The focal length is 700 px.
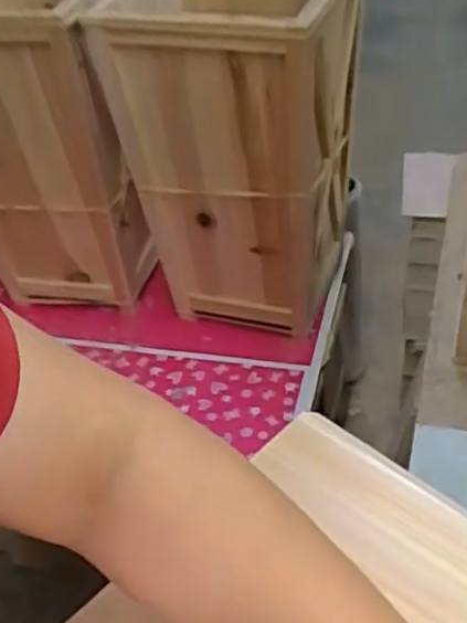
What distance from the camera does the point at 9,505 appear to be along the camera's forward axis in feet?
0.923

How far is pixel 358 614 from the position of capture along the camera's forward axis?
0.979 feet

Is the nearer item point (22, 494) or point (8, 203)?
point (22, 494)

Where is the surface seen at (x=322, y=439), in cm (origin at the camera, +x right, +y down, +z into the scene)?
(6.1, 8.7, 47.0)

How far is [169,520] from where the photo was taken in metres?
0.296

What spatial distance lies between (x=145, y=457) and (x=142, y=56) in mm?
560

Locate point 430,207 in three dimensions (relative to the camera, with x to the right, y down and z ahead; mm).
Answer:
(280, -148, 1002)

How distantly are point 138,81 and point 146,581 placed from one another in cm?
59.9

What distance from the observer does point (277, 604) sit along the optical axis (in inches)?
11.55

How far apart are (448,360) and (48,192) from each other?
1.868 ft

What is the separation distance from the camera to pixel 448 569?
15.44 inches

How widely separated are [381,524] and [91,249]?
66.8cm

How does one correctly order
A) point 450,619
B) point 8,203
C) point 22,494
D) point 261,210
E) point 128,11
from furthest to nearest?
point 8,203
point 261,210
point 128,11
point 450,619
point 22,494

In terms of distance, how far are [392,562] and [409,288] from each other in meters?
0.763

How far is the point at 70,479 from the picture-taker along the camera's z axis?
0.929 feet

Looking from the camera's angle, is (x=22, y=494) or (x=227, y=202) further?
(x=227, y=202)

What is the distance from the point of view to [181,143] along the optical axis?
0.826m

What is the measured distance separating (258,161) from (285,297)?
0.216 meters

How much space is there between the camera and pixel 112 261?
99.7 cm

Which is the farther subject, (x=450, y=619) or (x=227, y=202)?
(x=227, y=202)

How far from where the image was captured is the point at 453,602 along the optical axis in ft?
1.255

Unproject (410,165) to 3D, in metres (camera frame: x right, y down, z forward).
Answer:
(0.268, -0.221, 1.071)

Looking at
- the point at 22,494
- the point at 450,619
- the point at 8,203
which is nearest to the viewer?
the point at 22,494
